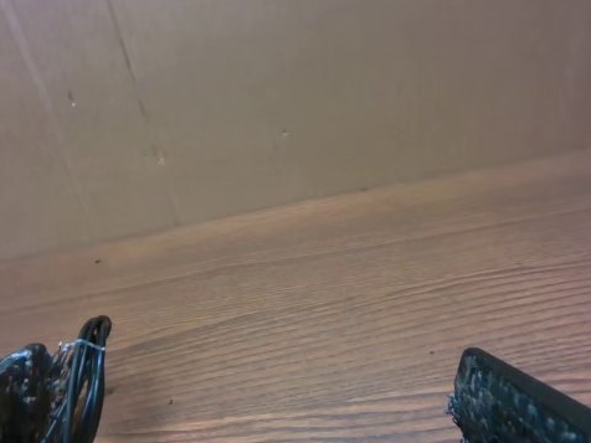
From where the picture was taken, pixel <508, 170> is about 23.9 inches away.
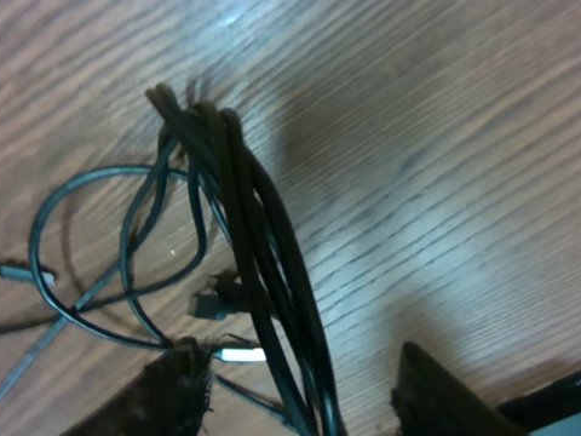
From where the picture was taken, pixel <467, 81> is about 7.5 inches away.
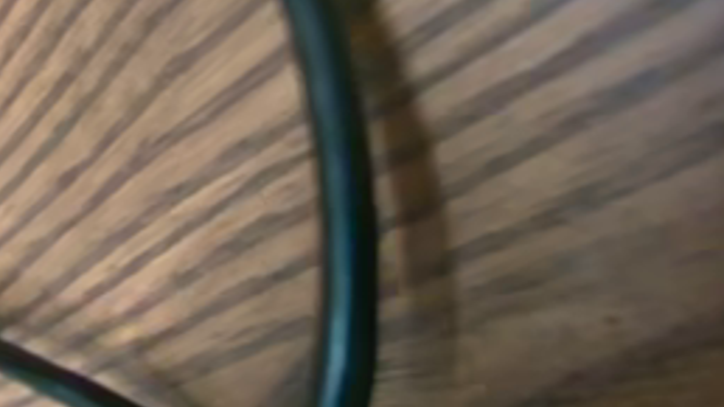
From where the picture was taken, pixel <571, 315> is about 3.1 inches away.
